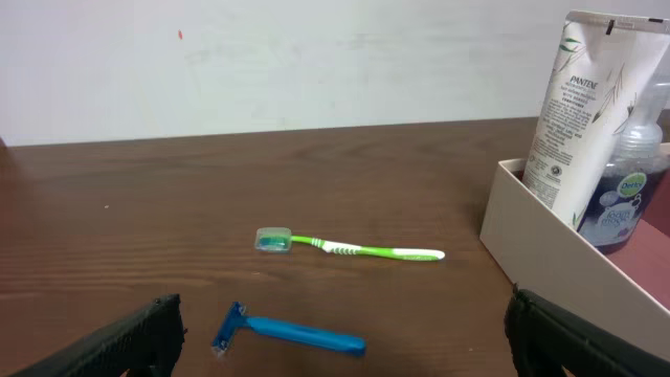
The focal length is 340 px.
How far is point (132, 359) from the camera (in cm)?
7.3
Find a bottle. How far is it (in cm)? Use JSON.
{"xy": [639, 163], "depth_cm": 26.8}
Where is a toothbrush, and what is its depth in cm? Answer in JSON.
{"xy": [275, 239], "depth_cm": 34.7}
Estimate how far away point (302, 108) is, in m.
0.580
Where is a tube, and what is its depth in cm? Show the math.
Location: (612, 46)
Edge pixels: (548, 87), (622, 125)
Apparent size = √((622 − 548)² + (125 − 87)²) = 83 px
True size ≈ 5.4 cm
Distance from the camera = focal length × true size / apparent size = 340 × 5.4 / 83 = 22.1 cm
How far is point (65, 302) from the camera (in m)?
0.302
